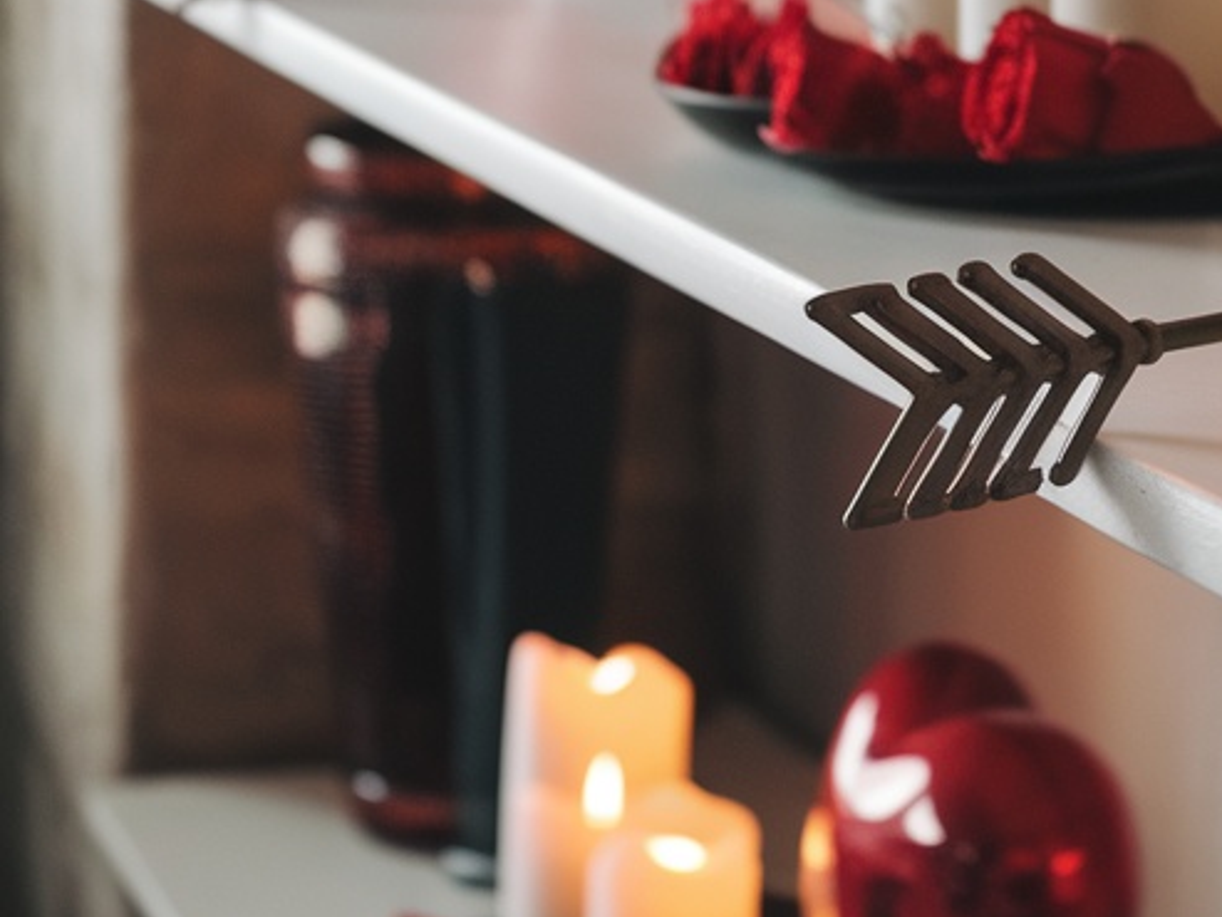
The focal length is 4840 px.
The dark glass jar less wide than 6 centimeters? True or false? False.
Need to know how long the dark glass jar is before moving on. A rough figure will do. 25 centimeters.
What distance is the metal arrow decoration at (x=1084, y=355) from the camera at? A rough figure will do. 102 centimeters.
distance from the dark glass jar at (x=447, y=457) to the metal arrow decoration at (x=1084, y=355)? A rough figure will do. 77 centimeters.
